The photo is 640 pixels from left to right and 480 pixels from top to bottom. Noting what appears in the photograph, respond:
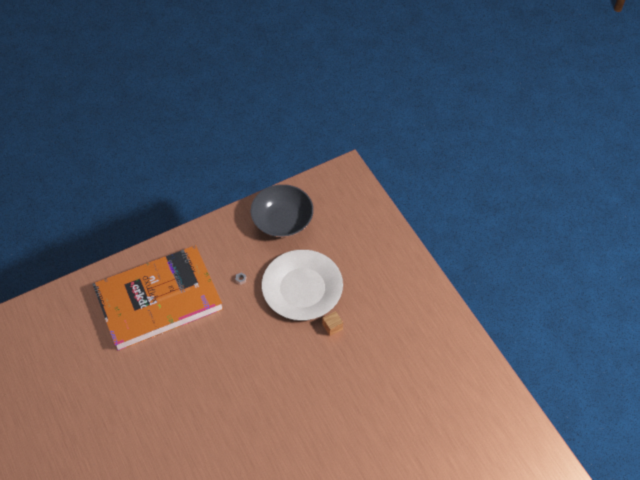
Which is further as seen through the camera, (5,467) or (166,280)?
(166,280)

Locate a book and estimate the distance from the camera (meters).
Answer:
(157, 297), 1.741 meters

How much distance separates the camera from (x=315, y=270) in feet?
5.89

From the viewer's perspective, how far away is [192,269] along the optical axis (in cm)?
177.5

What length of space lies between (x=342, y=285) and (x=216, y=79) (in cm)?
133.6

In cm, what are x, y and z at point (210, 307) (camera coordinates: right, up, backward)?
(-20.8, -12.8, -173.0)

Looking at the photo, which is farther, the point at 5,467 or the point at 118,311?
the point at 118,311

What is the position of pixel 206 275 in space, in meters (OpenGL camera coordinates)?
(-0.220, -0.069, -1.767)

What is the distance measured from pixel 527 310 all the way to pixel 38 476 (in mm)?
1381

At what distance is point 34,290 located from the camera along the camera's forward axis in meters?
1.78

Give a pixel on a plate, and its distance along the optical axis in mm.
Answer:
(302,284), 1779 mm

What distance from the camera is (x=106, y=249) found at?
100.61 inches

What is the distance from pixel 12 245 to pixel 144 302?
98.8cm

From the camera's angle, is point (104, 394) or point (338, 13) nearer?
point (104, 394)

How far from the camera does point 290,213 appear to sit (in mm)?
1869

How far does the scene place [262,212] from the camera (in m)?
1.86

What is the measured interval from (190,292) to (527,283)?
110.9 centimetres

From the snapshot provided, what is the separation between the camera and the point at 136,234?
101.67 inches

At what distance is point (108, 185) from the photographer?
2.67 m
